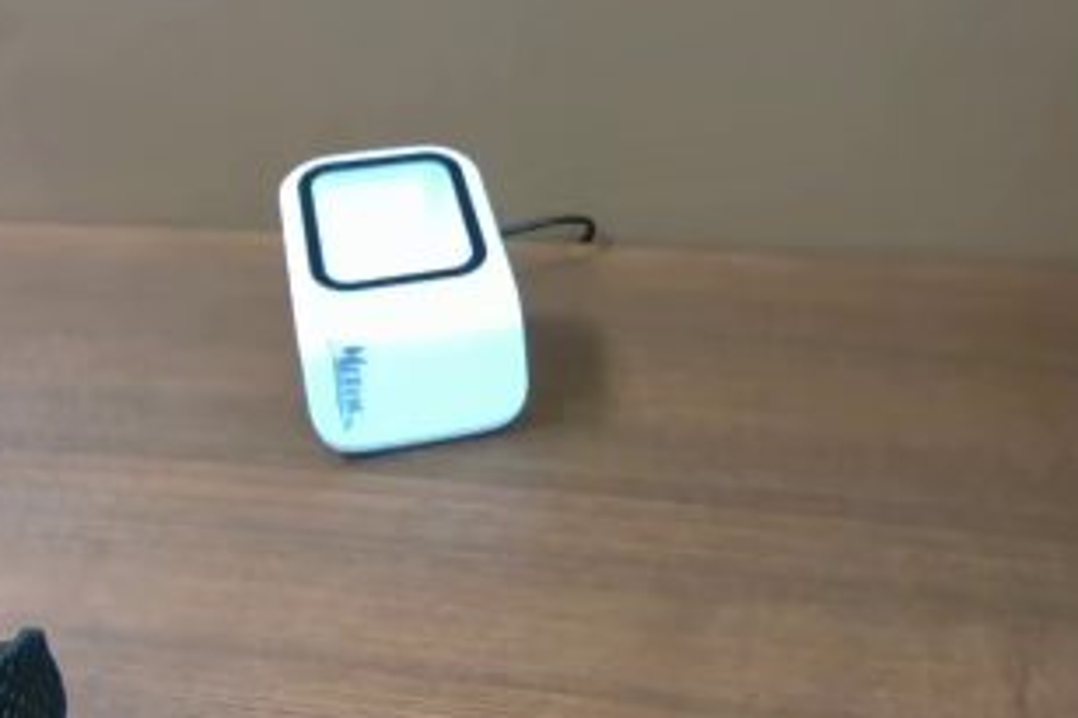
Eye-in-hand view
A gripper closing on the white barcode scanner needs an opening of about 0.09m.
